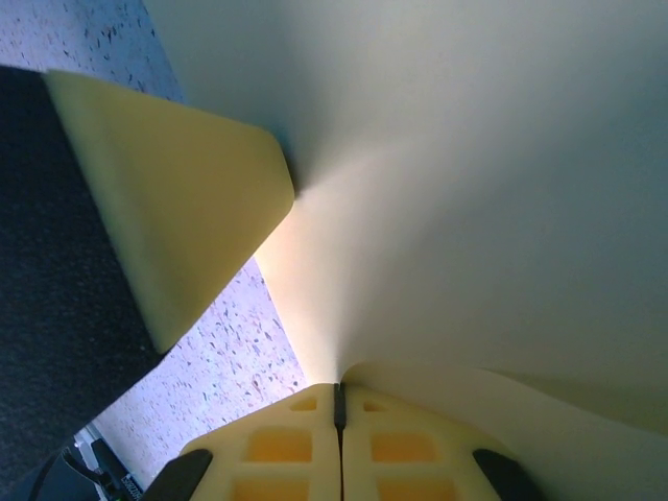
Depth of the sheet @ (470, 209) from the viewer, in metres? 0.058
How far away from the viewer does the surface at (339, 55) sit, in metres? 0.064
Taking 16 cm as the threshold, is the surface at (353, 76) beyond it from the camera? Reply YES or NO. NO
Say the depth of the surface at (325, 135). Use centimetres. 7.2
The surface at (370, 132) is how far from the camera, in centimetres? 6.5
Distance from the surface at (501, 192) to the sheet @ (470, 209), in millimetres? 5
